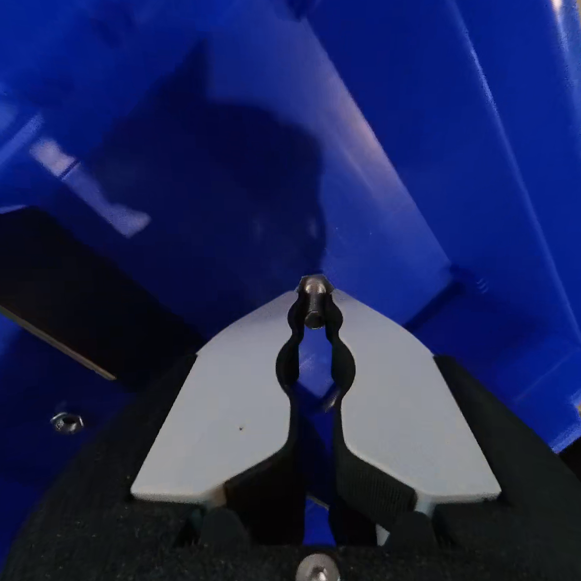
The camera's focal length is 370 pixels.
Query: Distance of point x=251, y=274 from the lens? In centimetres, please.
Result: about 19.1 centimetres
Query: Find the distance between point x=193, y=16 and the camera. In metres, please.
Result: about 0.135 metres
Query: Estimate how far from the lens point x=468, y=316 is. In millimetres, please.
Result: about 207 millimetres
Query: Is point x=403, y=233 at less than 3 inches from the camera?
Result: no
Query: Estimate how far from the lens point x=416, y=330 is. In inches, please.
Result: about 8.8 inches
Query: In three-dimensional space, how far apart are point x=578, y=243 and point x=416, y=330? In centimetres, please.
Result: about 11.4 centimetres
